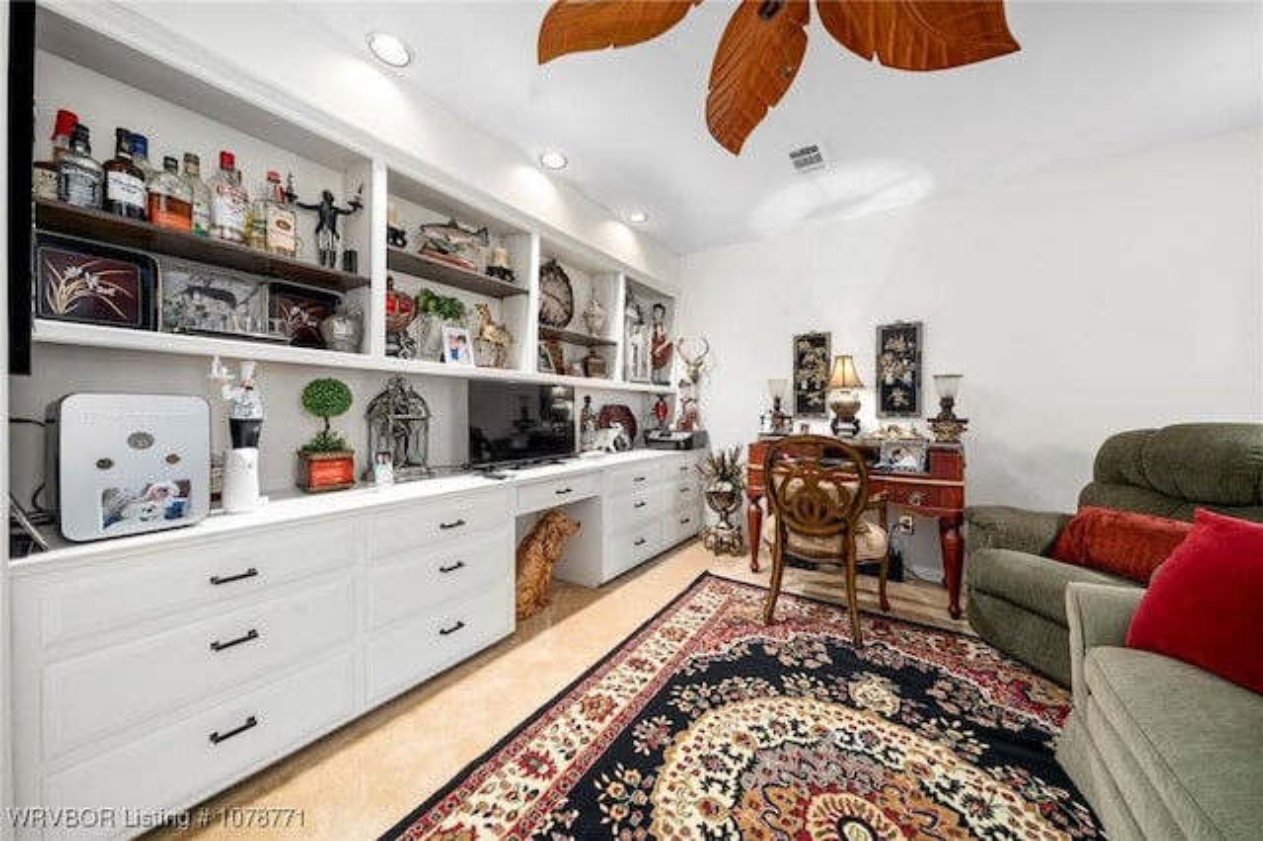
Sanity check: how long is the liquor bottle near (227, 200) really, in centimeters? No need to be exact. 27 cm
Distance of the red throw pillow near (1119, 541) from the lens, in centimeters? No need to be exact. 172 cm
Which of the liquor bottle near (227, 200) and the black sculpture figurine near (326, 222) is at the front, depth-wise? the liquor bottle
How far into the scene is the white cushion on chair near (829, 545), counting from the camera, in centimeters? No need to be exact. 208 cm
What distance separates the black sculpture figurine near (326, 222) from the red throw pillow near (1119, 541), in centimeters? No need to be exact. 284 cm
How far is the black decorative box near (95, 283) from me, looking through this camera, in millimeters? 1397 mm
